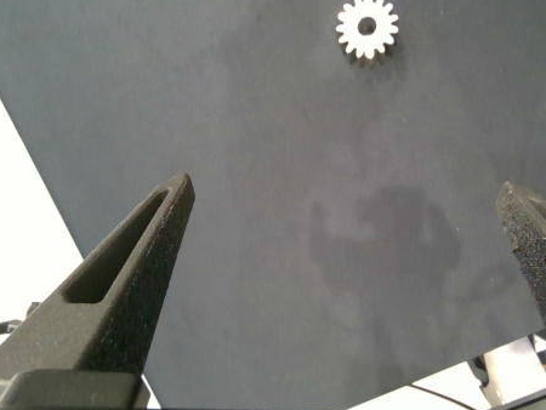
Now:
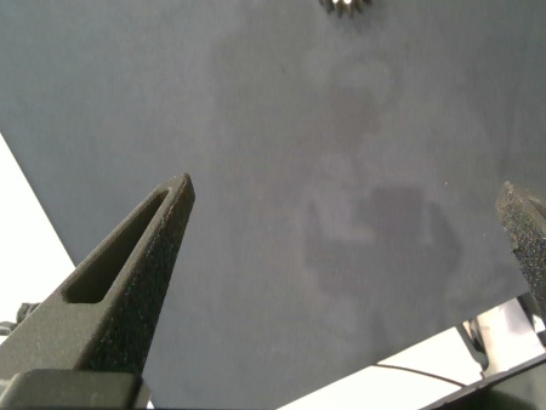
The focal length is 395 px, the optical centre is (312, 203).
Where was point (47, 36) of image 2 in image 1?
[80, 72]
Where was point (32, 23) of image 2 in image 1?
[65, 59]
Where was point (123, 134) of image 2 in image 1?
[149, 168]
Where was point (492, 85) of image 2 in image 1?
[504, 138]
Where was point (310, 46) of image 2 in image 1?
[331, 93]
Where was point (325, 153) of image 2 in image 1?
[343, 195]
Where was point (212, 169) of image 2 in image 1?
[234, 205]
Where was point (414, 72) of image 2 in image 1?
[431, 122]
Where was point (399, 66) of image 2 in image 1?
[417, 116]
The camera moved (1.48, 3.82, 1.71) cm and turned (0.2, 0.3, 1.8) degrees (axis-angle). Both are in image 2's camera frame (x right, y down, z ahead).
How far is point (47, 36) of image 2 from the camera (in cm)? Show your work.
Same point in image 1: (80, 72)
Lens distortion: small
Without the rotation = (80, 72) rotated by (-0.2, -0.3, -1.8) degrees = (73, 81)
Parallax in y = 81 - 36 = 45 px
Pixels from centre = 81 - 203 = -122 px
Depth = (focal length × move down - pixels from centre × move ahead) / parallax = (395 × 3.82 - (-122) × 1.71) / 45 = (1508.9 - (-208.62)) / 45 = 1717.52 / 45 = 38.2 cm
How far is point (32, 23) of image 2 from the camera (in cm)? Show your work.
Same point in image 1: (65, 59)
Lens distortion: small
Without the rotation = (65, 59) rotated by (-0.2, -0.3, -1.8) degrees = (58, 68)
Parallax in y = 68 - 23 = 45 px
Pixels from centre = 68 - 203 = -135 px
Depth = (focal length × move down - pixels from centre × move ahead) / parallax = (395 × 3.82 - (-135) × 1.71) / 45 = (1508.9 - (-230.85)) / 45 = 1739.75 / 45 = 38.7 cm
